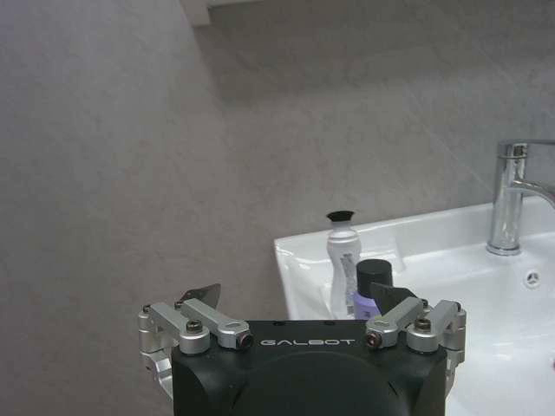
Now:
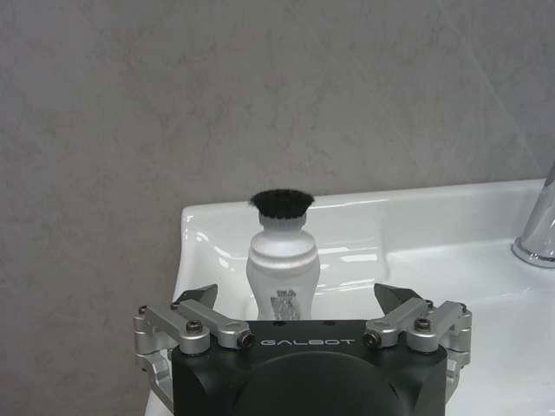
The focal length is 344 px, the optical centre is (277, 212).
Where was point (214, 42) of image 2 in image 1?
[287, 146]
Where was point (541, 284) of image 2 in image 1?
[503, 264]
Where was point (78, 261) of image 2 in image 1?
[209, 280]
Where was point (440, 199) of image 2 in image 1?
[431, 220]
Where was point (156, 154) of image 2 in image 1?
[257, 210]
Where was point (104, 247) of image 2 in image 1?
[225, 270]
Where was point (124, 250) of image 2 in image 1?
[237, 271]
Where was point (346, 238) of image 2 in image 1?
[375, 250]
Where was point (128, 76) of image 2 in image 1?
[243, 169]
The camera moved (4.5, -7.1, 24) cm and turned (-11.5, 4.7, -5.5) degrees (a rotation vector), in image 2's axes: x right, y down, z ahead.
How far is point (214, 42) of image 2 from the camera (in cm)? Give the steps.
Same point in image 1: (287, 146)
Lens distortion: small
Corrected for the turn = (287, 146) rotated by (11.5, -4.7, 5.5) degrees = (269, 71)
Disparity in x = 269 − 214 = 55 px
Pixels from centre = 269 − 277 = -8 px
Depth = (focal length × move right − pixels from centre × move ahead) / disparity = (344 × 4.5 − (-8) × 24) / 55 = (1548 − (-192)) / 55 = 1740 / 55 = 31.6 cm
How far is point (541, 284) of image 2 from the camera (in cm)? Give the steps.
Same point in image 1: (503, 264)
Lens distortion: small
Corrected for the turn = (503, 264) rotated by (11.5, -4.7, 5.5) degrees = (459, 213)
Disparity in x = 459 − 541 = -82 px
Pixels from centre = 459 − 277 = 182 px
Depth = (focal length × move right − pixels from centre × move ahead) / disparity = (344 × 4.5 − 182 × 24) / (-82) = (1548 − 4368) / (-82) = -2820 / (-82) = 34.4 cm
